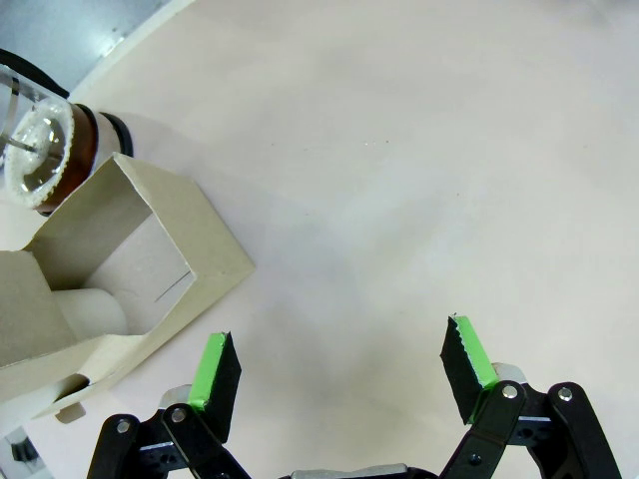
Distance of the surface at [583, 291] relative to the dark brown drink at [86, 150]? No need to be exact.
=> 367 millimeters.
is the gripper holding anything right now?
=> No, nothing
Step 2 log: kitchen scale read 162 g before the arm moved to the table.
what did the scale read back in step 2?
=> The scale read 162 g in step 2.
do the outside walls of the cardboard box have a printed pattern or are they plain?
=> Plain, no visible print
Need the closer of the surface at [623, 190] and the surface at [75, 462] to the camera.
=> The surface at [623, 190].
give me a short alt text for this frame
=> Open gripper over a pale table beside an open cardboard box
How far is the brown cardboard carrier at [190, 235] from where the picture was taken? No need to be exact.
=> 186 millimeters.
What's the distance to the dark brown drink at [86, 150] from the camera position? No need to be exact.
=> 207 millimeters.
